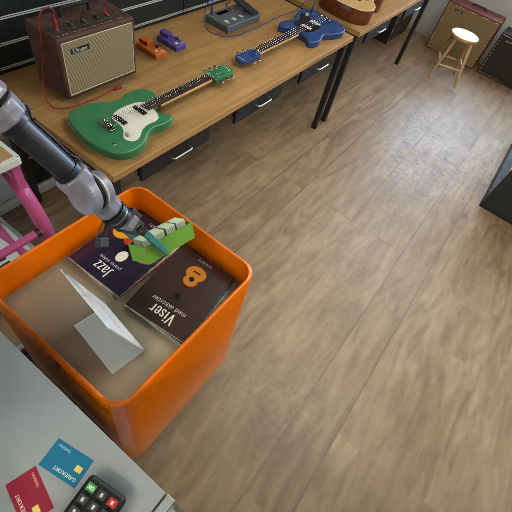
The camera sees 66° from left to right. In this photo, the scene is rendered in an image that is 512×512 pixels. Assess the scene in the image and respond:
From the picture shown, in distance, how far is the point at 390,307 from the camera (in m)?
2.36

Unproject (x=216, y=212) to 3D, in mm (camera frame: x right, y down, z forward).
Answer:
(-255, -281, 2538)

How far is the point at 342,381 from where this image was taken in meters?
2.02

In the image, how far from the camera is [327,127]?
10.987 ft

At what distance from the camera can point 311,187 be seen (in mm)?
2858

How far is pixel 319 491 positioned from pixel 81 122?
185.6cm

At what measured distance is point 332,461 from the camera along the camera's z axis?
1.78 meters

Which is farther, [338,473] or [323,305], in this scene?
[323,305]

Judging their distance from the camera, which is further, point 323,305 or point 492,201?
point 492,201

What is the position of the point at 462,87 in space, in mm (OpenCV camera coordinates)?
(2261, -1845, 4301)

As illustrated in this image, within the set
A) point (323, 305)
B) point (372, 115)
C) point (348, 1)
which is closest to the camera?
point (323, 305)

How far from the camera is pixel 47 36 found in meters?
1.54

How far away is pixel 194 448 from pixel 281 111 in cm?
269.2

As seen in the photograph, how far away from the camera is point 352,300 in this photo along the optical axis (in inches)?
91.92

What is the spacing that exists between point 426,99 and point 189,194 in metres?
2.83

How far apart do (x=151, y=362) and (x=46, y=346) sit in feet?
0.95

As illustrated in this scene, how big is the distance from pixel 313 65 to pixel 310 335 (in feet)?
5.53

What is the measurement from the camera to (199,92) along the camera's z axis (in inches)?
77.44

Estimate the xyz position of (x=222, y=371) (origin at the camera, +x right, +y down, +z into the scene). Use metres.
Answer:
(-0.165, 0.568, 1.932)

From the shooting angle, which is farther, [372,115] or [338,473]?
[372,115]

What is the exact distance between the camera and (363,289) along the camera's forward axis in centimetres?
239.9

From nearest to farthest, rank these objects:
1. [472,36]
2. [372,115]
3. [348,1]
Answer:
[348,1]
[372,115]
[472,36]

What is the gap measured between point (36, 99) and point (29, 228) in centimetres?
79.0
